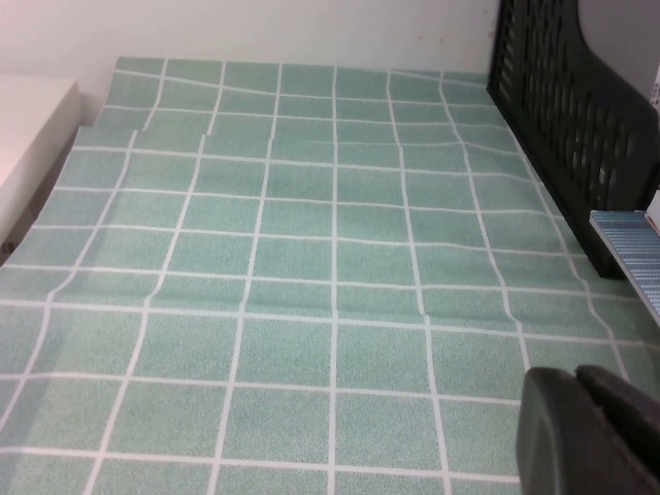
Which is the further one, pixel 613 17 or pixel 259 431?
pixel 613 17

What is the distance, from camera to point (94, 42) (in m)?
0.566

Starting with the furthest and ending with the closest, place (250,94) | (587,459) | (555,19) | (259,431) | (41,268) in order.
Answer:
(250,94), (555,19), (41,268), (259,431), (587,459)

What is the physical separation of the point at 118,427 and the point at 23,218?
0.749 feet

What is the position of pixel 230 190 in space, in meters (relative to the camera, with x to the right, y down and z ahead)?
(-0.072, -0.045, 0.441)

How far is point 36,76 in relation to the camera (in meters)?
0.557

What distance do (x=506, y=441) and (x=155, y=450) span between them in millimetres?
160

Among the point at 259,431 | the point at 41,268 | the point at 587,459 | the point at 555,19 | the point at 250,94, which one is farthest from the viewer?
the point at 250,94

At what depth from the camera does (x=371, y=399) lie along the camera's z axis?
0.307 metres

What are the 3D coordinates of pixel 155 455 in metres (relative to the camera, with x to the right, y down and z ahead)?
(-0.079, 0.089, 0.280)

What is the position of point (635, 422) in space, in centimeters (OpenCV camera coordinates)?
(4.4, 2.5, 9.2)

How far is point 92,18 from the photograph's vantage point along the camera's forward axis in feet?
1.813

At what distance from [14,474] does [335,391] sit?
0.145 m

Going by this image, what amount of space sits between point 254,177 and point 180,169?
5.4cm

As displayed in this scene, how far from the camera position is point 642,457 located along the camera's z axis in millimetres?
84

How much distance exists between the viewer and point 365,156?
48.7 centimetres

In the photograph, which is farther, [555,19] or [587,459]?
[555,19]

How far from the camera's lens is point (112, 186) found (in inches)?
17.18

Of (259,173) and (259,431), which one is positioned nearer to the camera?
(259,431)

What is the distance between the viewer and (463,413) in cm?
30.4

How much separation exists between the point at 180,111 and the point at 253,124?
0.062 meters

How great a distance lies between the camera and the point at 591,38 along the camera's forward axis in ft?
1.339

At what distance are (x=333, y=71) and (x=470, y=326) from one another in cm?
33.3
